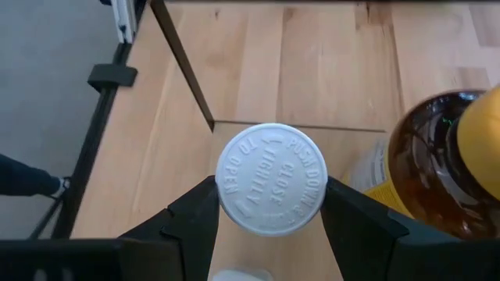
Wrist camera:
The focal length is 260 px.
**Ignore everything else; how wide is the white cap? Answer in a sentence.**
The white cap is approximately 1.7 in in width.

